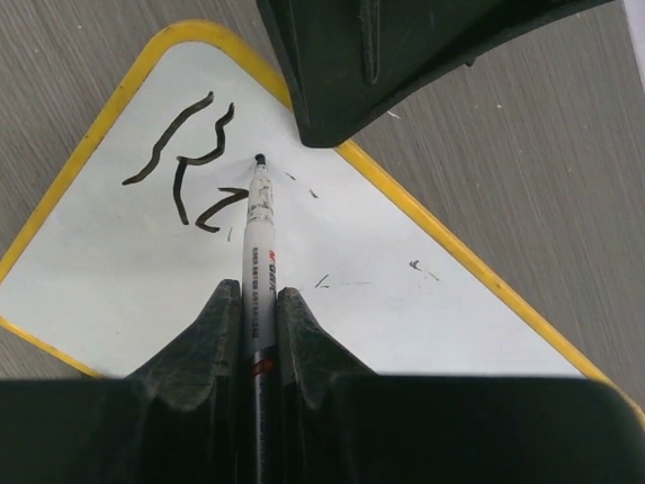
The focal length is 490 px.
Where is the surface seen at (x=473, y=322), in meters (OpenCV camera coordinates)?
(0.065, 0.035, 0.219)

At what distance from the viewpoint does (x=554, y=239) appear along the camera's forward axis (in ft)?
1.65

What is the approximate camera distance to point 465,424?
3.5cm

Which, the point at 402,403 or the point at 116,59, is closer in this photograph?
the point at 402,403

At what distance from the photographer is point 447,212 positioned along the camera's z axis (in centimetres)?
43.6

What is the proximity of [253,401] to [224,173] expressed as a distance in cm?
9.4

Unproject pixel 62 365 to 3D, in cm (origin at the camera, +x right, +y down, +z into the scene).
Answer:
(-16.0, 7.6, 28.4)

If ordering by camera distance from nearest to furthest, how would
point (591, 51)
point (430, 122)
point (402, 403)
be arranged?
point (402, 403), point (430, 122), point (591, 51)

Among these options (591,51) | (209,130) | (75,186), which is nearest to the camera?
(209,130)

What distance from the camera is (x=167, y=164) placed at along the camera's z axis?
0.579ft

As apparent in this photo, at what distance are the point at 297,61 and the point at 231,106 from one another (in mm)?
37

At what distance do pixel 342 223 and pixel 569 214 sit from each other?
15.85 inches

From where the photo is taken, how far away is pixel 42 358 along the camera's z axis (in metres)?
0.28

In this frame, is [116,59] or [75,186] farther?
[116,59]

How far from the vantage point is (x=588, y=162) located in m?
0.52

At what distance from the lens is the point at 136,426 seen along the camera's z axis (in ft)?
0.13

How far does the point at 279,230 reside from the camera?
0.19 m

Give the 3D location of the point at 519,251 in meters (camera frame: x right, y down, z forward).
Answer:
(0.184, 0.009, 0.482)

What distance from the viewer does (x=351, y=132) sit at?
6.09 inches

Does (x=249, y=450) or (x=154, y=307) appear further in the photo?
(x=154, y=307)

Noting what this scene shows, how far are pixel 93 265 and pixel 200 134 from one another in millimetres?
92

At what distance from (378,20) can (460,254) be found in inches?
4.05

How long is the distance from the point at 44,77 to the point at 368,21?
24.1cm
